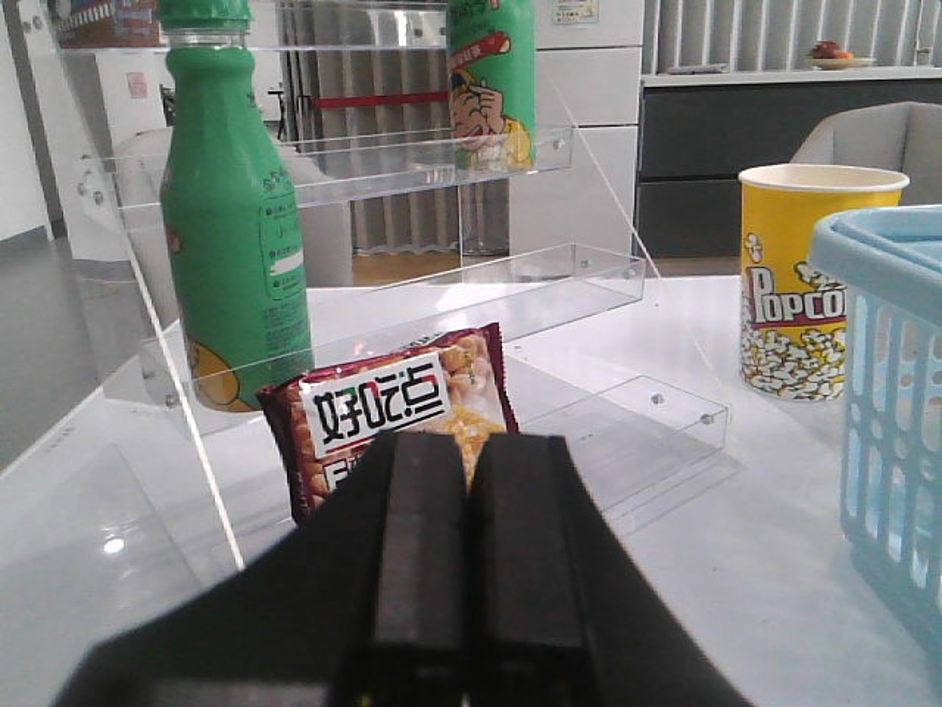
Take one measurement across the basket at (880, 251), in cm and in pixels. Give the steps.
True span ≈ 19.9 cm
Edge pixels: (875, 209), (875, 588)
Span in pixels = 588 - 209 = 379 px
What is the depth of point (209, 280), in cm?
35.9
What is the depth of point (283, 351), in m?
0.380
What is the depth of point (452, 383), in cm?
39.6
